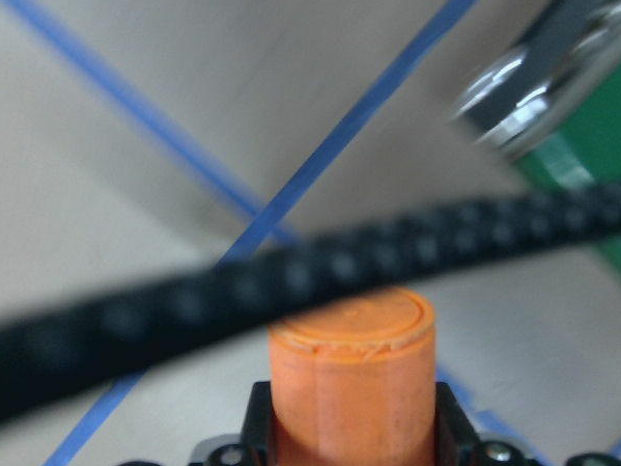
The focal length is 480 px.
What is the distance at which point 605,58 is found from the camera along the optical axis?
0.160 metres

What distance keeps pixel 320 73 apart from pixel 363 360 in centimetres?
14.4

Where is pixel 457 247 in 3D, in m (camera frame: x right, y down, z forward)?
(0.071, 0.007, 0.233)

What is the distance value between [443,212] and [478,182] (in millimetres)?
22

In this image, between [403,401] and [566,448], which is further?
[566,448]

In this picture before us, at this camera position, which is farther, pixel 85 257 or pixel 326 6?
pixel 85 257

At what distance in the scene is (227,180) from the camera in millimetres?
227

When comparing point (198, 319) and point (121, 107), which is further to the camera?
point (121, 107)

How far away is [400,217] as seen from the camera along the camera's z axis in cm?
23.3

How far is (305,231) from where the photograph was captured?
0.766 feet

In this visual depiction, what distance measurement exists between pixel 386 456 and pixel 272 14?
183 mm

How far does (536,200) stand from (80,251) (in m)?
0.220

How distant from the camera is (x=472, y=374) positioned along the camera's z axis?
251 millimetres

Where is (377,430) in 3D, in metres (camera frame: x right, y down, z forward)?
(0.017, 0.050, 0.121)

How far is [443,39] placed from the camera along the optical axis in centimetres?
21.7

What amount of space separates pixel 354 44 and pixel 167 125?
9.2cm

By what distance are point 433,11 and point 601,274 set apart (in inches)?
6.02

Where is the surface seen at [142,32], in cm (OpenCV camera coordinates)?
(-7.4, -8.8, 21.2)

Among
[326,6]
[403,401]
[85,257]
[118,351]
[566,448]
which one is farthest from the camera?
[566,448]

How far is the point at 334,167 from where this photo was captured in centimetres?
22.8

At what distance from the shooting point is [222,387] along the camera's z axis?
0.817ft

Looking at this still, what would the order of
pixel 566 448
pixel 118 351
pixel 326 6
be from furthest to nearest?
pixel 566 448 → pixel 326 6 → pixel 118 351

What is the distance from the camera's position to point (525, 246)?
235mm
